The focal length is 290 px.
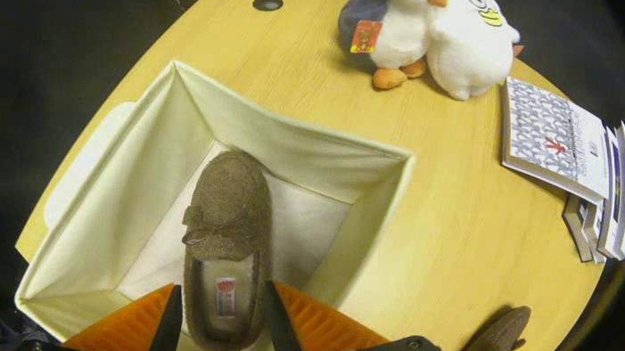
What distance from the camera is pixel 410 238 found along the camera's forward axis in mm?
350

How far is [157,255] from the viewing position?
0.299m

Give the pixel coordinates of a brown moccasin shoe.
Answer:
(227,215)

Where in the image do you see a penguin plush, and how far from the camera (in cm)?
(400, 13), 31.5 cm

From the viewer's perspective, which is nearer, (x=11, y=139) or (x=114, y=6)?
(x=11, y=139)

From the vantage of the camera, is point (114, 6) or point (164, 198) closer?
point (164, 198)

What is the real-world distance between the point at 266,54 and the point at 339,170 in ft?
1.008

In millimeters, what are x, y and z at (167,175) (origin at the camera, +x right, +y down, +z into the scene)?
(-151, 1, 280)

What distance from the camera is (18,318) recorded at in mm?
478

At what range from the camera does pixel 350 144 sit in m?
0.198

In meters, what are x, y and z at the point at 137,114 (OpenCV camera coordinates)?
(-0.135, -0.057, 0.196)

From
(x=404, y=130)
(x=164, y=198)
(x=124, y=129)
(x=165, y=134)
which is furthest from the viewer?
(x=404, y=130)

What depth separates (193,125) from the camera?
281 mm

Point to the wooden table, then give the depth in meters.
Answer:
(447,224), 0.359 meters

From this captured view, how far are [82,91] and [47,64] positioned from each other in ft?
0.511

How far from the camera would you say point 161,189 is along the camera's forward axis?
11.05 inches

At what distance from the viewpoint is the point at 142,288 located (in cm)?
28.0

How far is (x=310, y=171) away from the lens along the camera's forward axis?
0.913ft

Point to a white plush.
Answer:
(472,49)

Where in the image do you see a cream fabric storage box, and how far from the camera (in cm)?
[267, 130], 23.1 cm

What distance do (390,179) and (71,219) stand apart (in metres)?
0.243

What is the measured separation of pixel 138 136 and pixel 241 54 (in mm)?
307
